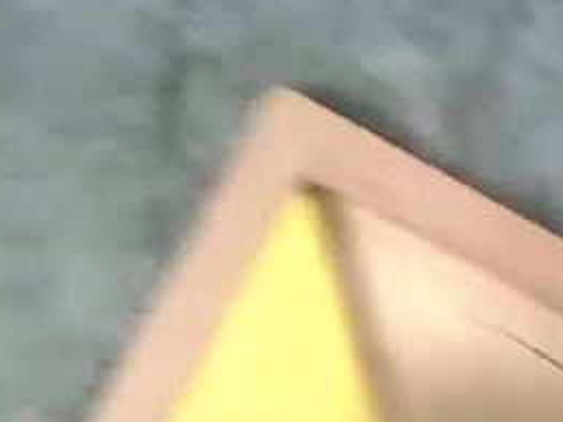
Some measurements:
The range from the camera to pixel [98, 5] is 16 centimetres.
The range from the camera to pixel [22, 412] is 16 centimetres.
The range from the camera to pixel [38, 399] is 16 centimetres.
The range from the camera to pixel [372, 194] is 15 centimetres.
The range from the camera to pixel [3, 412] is 16 centimetres.
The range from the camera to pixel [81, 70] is 16 centimetres.
